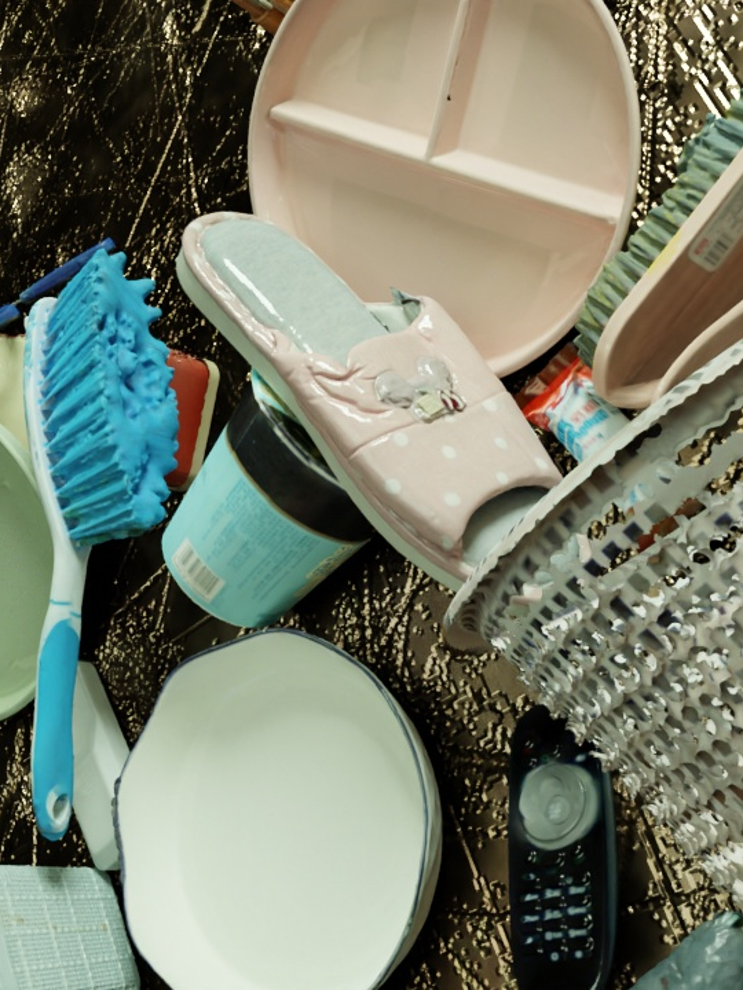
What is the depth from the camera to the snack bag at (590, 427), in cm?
58.7
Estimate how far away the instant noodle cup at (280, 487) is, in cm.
66.4
